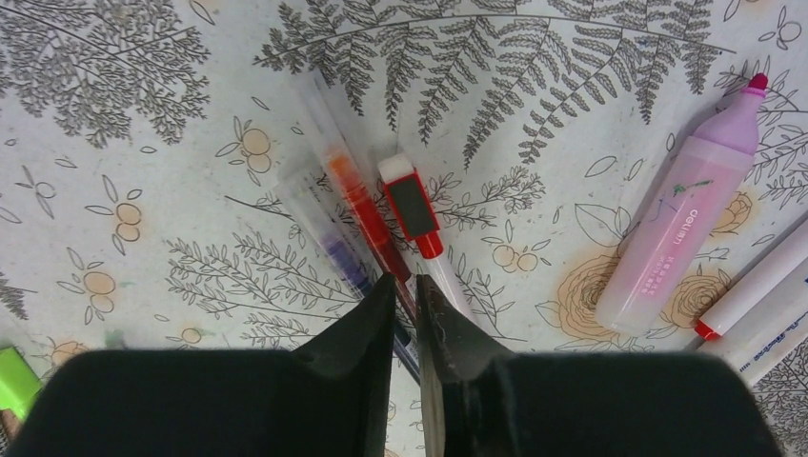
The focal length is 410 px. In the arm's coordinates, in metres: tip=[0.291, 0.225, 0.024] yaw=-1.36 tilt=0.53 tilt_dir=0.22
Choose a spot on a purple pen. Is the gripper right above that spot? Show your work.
Purple pen: at (333, 250)
Spot straight below the gripper: (406, 266)
Error right in the image ≈ -0.028 m
Error up in the image ≈ 0.007 m
Image right, in the arm's axes = (cos(yaw), sin(yaw)) = (cos(-1.36), sin(-1.36)) = (0.209, -0.978)
Image up, in the arm's axes = (-sin(yaw), cos(yaw)) = (0.978, 0.209)
Move = error right * image right + error up * image up = -0.028 * (0.209, -0.978) + 0.007 * (0.978, 0.209) = (0.001, 0.029) m
New position = tip + move = (0.291, 0.225) + (0.001, 0.029) = (0.292, 0.254) m
Distance to move = sqrt(0.001^2 + 0.029^2) = 0.029 m
Lined up (within 0.02 m)? 0.029 >= 0.02, so no
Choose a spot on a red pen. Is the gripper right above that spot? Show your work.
Red pen: at (361, 205)
Spot straight below the gripper: (406, 266)
Error right in the image ≈ -0.016 m
Error up in the image ≈ 0.026 m
Image right, in the arm's axes = (cos(yaw), sin(yaw)) = (cos(-1.36), sin(-1.36)) = (0.209, -0.978)
Image up, in the arm's axes = (-sin(yaw), cos(yaw)) = (0.978, 0.209)
Move = error right * image right + error up * image up = -0.016 * (0.209, -0.978) + 0.026 * (0.978, 0.209) = (0.022, 0.021) m
New position = tip + move = (0.291, 0.225) + (0.022, 0.021) = (0.313, 0.246) m
Distance to move = sqrt(0.022^2 + 0.021^2) = 0.030 m
Lined up (within 0.02 m)? 0.030 >= 0.02, so no
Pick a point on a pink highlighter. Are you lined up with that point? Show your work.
Pink highlighter: at (686, 228)
Spot straight below the gripper: (406, 266)
Error right in the image ≈ 0.102 m
Error up in the image ≈ 0.018 m
Image right, in the arm's axes = (cos(yaw), sin(yaw)) = (cos(-1.36), sin(-1.36)) = (0.209, -0.978)
Image up, in the arm's axes = (-sin(yaw), cos(yaw)) = (0.978, 0.209)
Move = error right * image right + error up * image up = 0.102 * (0.209, -0.978) + 0.018 * (0.978, 0.209) = (0.039, -0.096) m
New position = tip + move = (0.291, 0.225) + (0.039, -0.096) = (0.330, 0.129) m
Distance to move = sqrt(0.039^2 + (-0.096)^2) = 0.104 m
Lined up (within 0.02 m)? 0.104 >= 0.02, so no
